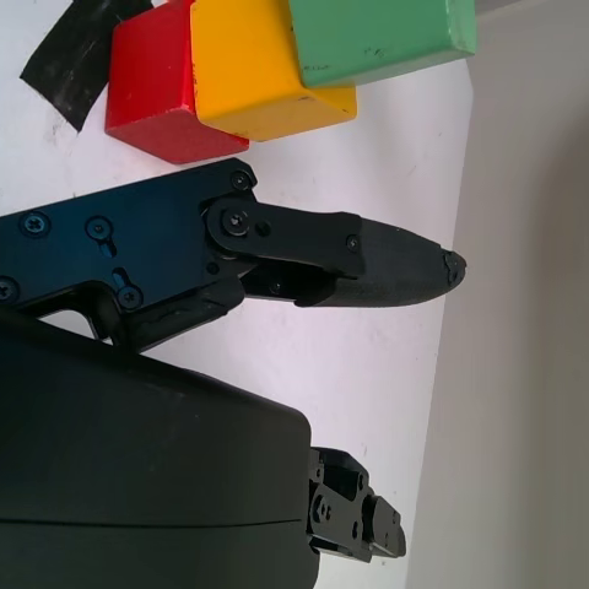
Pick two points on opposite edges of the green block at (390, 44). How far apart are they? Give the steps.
Physical size ≈ 6.2 cm
Opposite edges: (297, 44), (475, 44)
Apparent size = 475 − 297 = 178 px
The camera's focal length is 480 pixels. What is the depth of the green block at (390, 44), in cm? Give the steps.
Distance = focal length × physical size ÷ apparent size = 480 × 6.2 ÷ 178 = 16.7 cm
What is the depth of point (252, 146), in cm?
31.7
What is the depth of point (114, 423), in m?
0.07
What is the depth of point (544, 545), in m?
0.58
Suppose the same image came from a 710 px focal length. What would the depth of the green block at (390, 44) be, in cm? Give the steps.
Distance = focal length × physical size ÷ apparent size = 710 × 6.2 ÷ 178 = 24.7 cm
